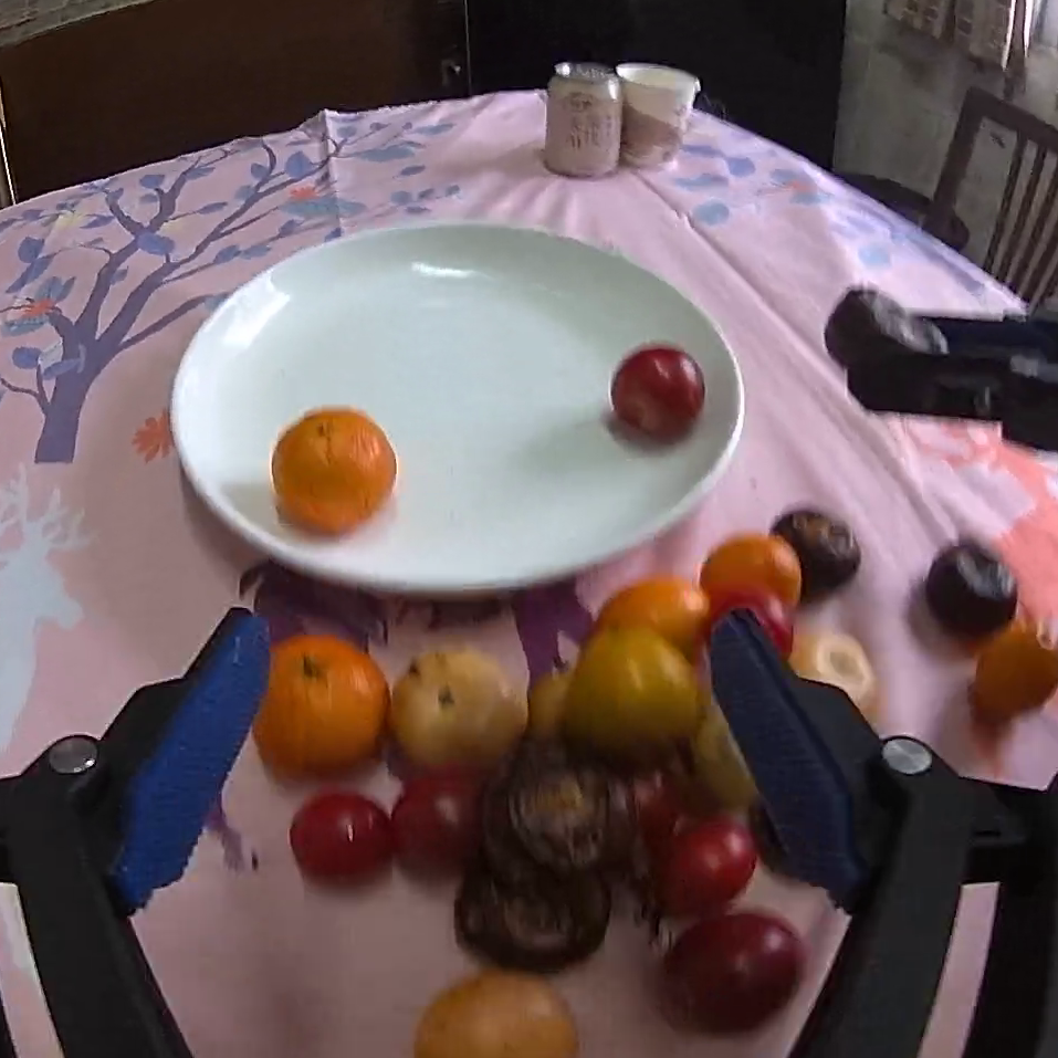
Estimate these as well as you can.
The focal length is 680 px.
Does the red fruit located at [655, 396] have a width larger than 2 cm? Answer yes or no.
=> yes
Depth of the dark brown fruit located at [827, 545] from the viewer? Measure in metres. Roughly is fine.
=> Roughly 0.24 m from the viewpoint.
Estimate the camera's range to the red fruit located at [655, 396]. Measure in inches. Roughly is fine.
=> 11 in, roughly.
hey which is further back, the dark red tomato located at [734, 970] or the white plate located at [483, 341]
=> That would be the white plate.
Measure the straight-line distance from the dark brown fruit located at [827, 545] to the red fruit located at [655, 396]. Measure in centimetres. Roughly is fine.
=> Just about 10 cm.
